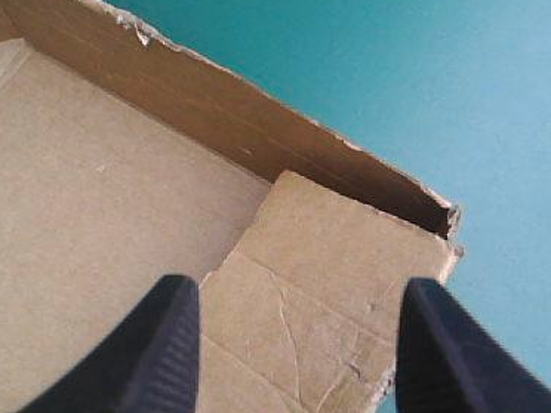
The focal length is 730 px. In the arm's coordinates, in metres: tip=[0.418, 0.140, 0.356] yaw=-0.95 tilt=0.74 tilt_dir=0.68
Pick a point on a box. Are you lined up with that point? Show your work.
Box: pixel (30, 156)
Where the gripper would land if lowered vertically: (319, 396)
Error right in the image ≈ -0.159 m
Error up in the image ≈ 0.122 m
Image right, in the arm's axes = (cos(yaw), sin(yaw)) = (cos(-0.95), sin(-0.95)) = (0.582, -0.813)
Image up, in the arm's axes = (-sin(yaw), cos(yaw)) = (0.813, 0.582)
Move = error right × image right + error up × image up = -0.159 × (0.582, -0.813) + 0.122 × (0.813, 0.582) = (0.007, 0.200) m
New position = tip + move = (0.418, 0.140) + (0.007, 0.200) = (0.425, 0.340) m
Distance to move = √(0.007² + 0.200²) = 0.200 m
Lined up (within 0.02 m)? 0.200 ≥ 0.02, so no
